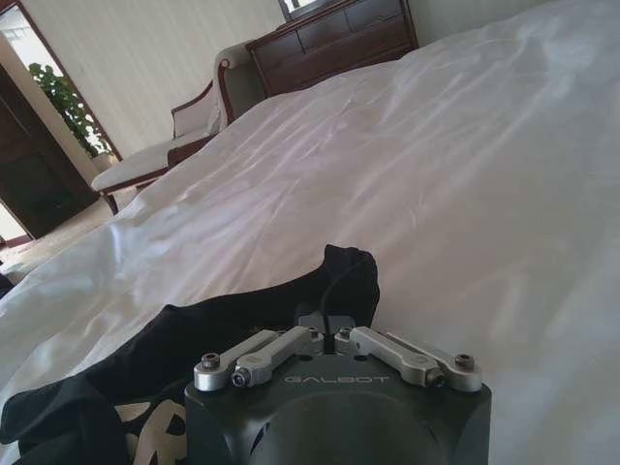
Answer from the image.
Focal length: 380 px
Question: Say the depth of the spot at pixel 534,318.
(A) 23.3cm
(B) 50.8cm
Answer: A

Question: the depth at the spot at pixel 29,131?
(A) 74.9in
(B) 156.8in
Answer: B

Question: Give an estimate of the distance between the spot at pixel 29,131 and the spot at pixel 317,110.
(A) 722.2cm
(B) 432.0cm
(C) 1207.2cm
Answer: B

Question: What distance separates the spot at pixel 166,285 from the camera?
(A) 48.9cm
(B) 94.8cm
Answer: A

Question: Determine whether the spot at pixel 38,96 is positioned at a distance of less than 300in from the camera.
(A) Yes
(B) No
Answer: A

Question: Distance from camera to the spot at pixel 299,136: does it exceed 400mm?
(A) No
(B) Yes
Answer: B

